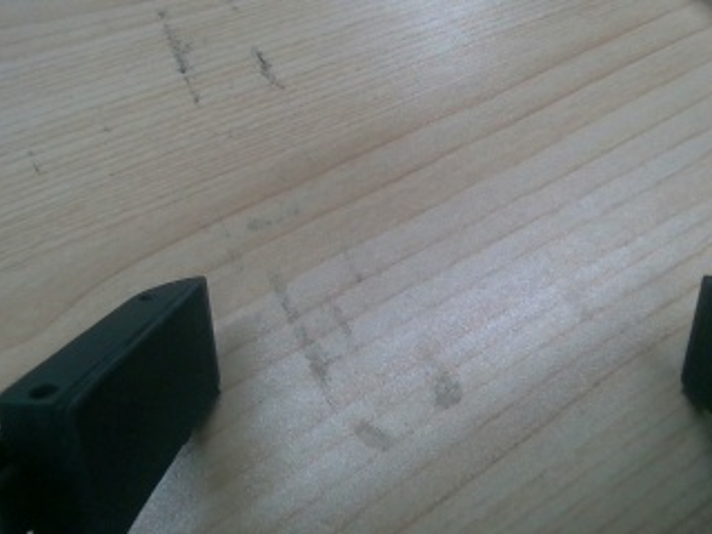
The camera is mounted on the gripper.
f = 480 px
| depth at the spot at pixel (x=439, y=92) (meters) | 0.132 |
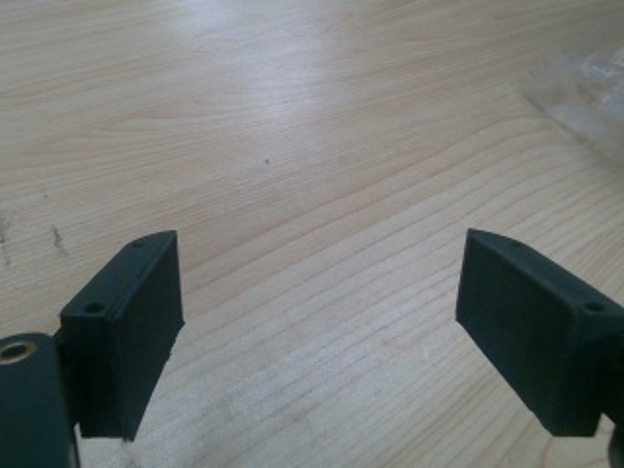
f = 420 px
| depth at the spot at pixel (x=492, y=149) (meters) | 0.254 |
